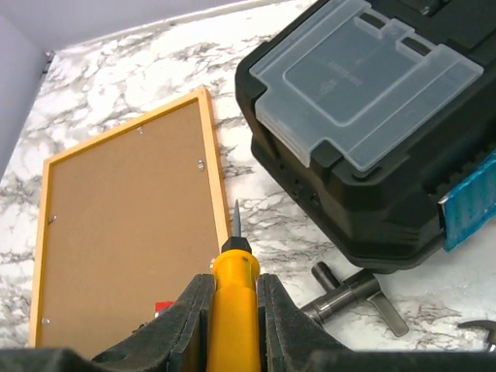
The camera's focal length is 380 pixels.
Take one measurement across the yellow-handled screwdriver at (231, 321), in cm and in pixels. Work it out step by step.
Physical size ≈ 1.5 cm
Edges: (209, 321), (258, 321)
Apparent size = 258 - 209 = 49 px
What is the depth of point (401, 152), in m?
0.244
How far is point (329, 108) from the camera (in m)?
0.272
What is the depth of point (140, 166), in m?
0.604
